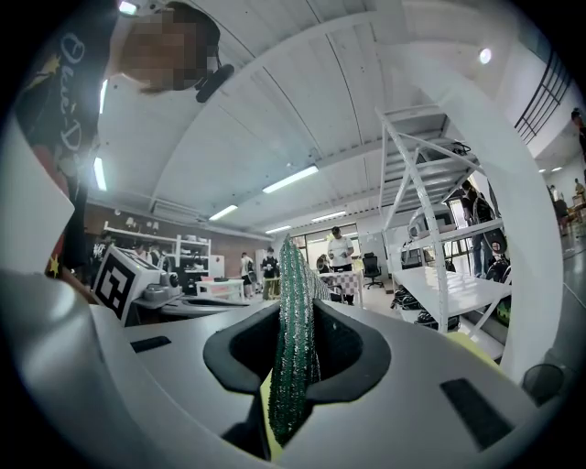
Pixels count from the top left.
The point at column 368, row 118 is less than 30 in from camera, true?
no
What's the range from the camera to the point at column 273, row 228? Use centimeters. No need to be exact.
521 cm
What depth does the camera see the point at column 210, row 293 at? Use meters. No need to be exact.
2.07 m
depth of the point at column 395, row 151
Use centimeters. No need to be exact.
107 cm
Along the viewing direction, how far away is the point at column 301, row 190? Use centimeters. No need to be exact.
372 cm
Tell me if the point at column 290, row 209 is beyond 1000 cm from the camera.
no
